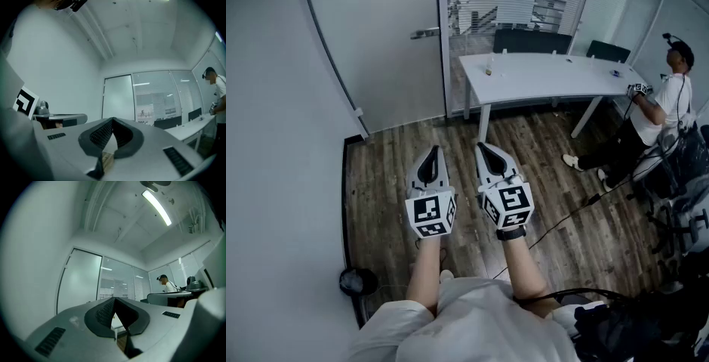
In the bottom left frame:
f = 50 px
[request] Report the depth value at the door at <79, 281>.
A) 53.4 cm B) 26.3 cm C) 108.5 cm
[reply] C
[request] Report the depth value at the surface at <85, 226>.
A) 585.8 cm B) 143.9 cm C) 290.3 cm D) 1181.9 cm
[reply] B
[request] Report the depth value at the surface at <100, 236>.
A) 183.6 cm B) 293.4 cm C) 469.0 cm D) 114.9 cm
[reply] A
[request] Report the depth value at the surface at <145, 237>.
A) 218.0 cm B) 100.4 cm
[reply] A
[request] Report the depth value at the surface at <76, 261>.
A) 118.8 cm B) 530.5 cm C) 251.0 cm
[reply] A
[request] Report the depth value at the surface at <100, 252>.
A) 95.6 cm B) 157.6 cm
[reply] B
